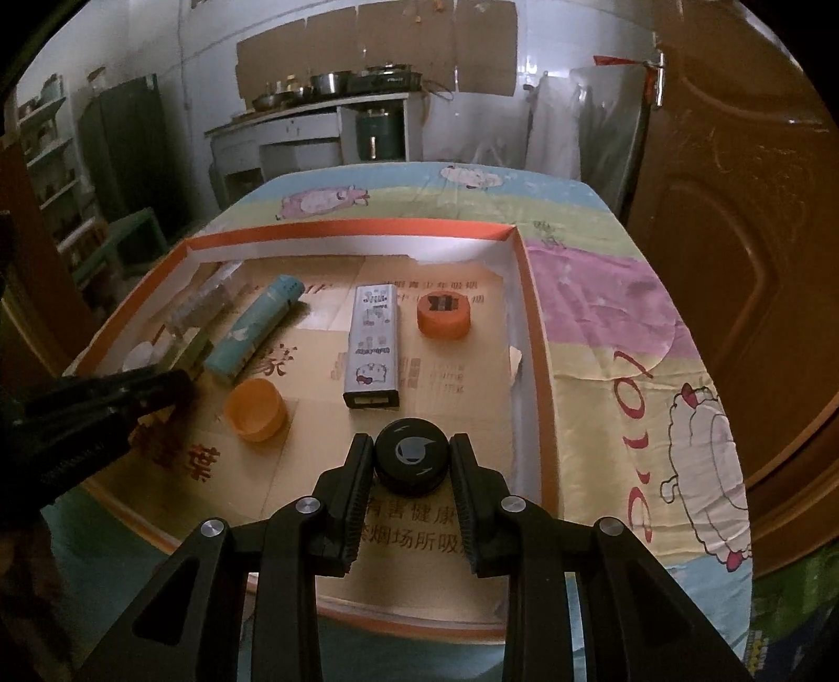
Operator: I need the actual distance from the orange cap located at 444,316 to the black cap located at 412,450, not the on-screen one. [inches] Use a full sentence.
Robot: A string stretched from the orange cap located at 444,316 to the black cap located at 412,450 would measure 3 inches.
Operator: Tell me which of the black cap located at 412,450 and the orange cap located at 444,316 sits nearer to the lens. Use a full sentence.
Robot: The black cap located at 412,450 and the orange cap located at 444,316 differ in depth, and the closer of them is the black cap.
Operator: Quick one: is the orange cap located at 444,316 under 0.62 inches wide? Return a boolean.
Robot: False
